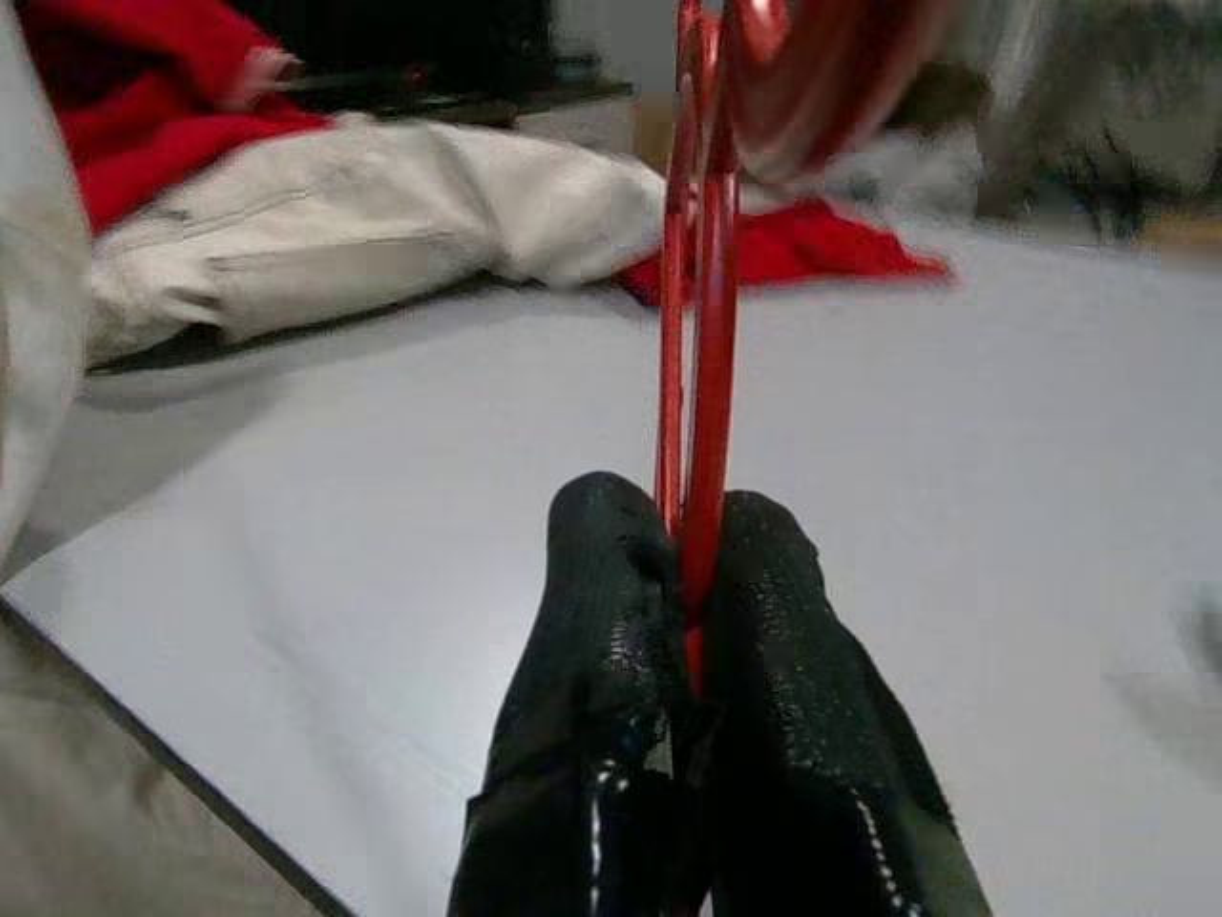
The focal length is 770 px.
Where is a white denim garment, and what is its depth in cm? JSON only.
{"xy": [354, 218], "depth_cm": 41.6}
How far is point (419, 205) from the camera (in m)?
0.431
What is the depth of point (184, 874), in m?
0.170
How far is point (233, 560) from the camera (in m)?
0.258
